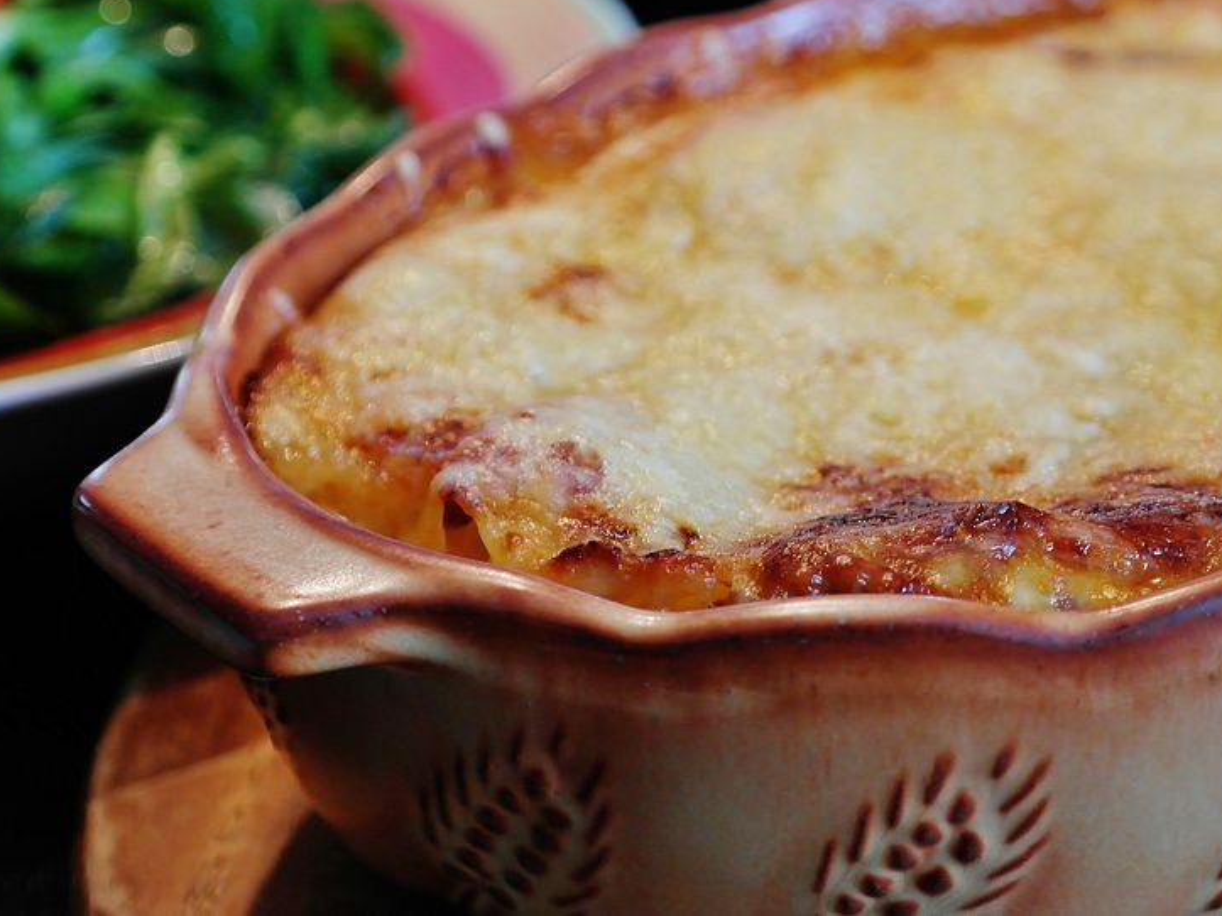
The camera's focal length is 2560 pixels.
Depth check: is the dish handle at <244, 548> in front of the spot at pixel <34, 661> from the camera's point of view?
yes
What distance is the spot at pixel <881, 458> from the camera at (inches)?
14.6 in
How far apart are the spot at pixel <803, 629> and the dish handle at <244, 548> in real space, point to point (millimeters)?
75 mm
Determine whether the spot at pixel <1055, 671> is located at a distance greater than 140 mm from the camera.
yes
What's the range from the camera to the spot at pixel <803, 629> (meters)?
0.331 m
